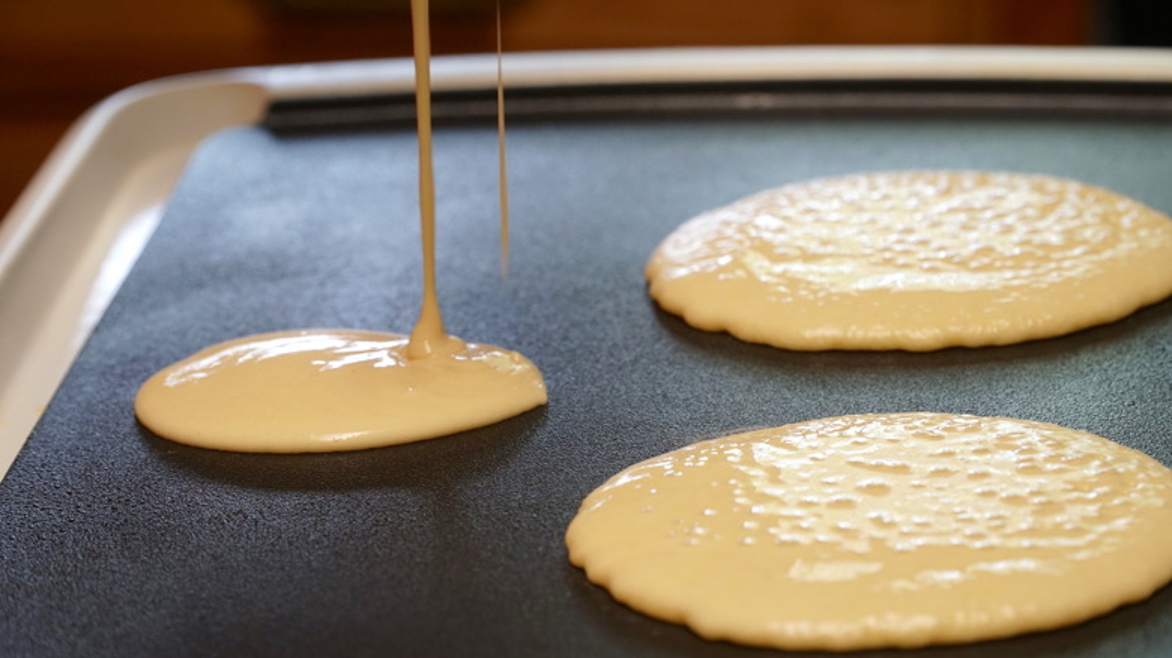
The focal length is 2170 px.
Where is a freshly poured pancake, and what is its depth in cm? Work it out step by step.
Position in the image: (334, 391)
Endpoints: (135, 403), (541, 385)
Size in the image = √((541 − 135)² + (403 − 385)²) = 406 px
Physical size ≈ 9.3 cm
Depth = focal length × physical size / size in the image = 2170 × 9.3 / 406 = 49.7 cm
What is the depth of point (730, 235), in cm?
56.6
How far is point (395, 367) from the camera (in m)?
0.506
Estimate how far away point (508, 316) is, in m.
0.544
